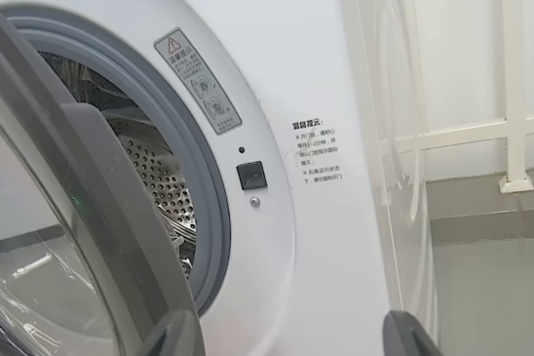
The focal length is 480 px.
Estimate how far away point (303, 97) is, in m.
0.31
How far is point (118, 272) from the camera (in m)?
0.23
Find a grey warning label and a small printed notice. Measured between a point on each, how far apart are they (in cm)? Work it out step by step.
Grey warning label: at (176, 49), depth ≈ 33.7 cm
Small printed notice: at (315, 137), depth ≈ 32.3 cm
Difference in the image plane ≈ 11.8 cm
Depth difference = 33.7 - 32.3 = 1.4 cm
Straight-line distance = sqrt(difference in the image plane^2 + depth difference^2) = sqrt(11.8^2 + 1.4^2) = 11.9 cm
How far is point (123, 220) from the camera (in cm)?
22.0
